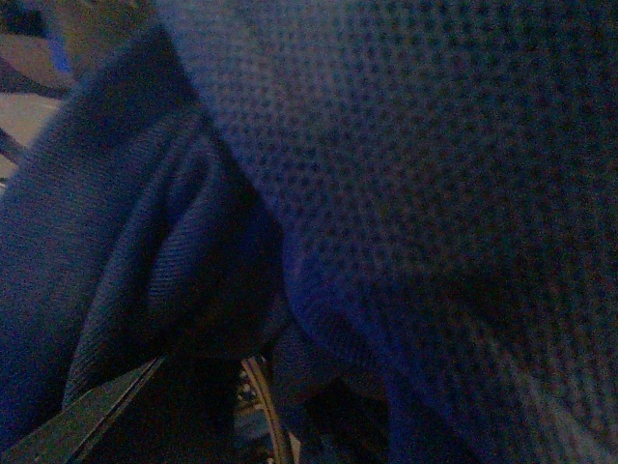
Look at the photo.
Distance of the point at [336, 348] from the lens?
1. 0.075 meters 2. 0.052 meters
1
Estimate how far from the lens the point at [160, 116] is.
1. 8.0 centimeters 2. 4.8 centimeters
1
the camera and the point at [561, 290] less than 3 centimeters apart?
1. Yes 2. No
2
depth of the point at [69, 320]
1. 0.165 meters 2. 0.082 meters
2
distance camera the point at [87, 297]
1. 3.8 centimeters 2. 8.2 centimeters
2
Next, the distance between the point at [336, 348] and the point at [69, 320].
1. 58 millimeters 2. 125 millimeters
1
